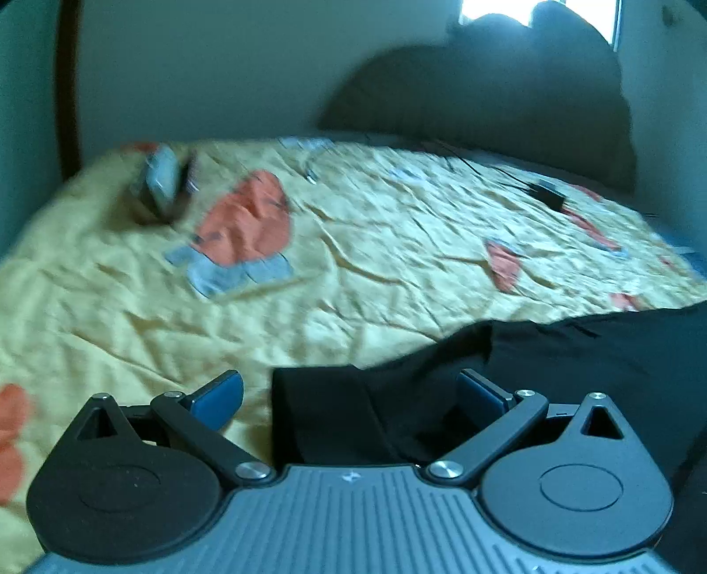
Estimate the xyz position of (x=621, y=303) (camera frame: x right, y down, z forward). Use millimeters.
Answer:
(320, 10, 296)

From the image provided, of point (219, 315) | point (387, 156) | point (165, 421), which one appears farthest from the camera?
point (387, 156)

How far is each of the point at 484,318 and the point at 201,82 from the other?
2.930 ft

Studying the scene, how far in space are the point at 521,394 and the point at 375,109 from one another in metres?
0.96

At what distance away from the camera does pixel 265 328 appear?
18.8cm

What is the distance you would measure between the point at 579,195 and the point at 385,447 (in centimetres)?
88.8

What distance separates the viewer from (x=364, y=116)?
2.858 feet

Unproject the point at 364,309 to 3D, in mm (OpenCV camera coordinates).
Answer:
(9, 9, 218)

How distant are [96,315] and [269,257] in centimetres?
13.3

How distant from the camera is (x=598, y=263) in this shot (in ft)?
1.21

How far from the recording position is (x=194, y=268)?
0.22 meters

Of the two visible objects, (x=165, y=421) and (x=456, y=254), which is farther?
(x=456, y=254)

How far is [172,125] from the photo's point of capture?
730mm

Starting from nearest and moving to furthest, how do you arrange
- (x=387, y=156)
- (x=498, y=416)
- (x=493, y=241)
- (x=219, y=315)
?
(x=498, y=416)
(x=219, y=315)
(x=493, y=241)
(x=387, y=156)

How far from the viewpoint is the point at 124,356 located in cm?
14.7

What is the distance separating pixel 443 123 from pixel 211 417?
42.97 inches

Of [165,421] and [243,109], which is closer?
[165,421]

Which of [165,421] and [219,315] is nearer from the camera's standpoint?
[165,421]

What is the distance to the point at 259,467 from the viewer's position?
61 mm

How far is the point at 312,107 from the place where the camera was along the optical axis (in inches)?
32.95

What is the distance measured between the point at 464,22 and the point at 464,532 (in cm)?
122.2

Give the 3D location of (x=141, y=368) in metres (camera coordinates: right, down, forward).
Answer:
(-0.109, 0.038, 0.146)

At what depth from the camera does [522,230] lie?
0.39m
